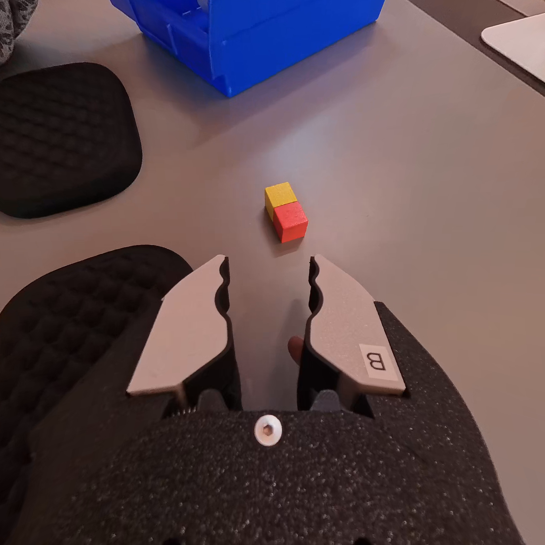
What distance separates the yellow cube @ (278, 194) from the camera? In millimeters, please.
176 mm
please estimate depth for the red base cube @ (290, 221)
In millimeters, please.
167 mm
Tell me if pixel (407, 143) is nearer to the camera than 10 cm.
No
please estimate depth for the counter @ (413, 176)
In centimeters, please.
21.1 cm
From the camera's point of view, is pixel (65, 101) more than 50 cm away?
No
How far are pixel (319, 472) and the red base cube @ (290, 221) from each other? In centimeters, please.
14.4 cm
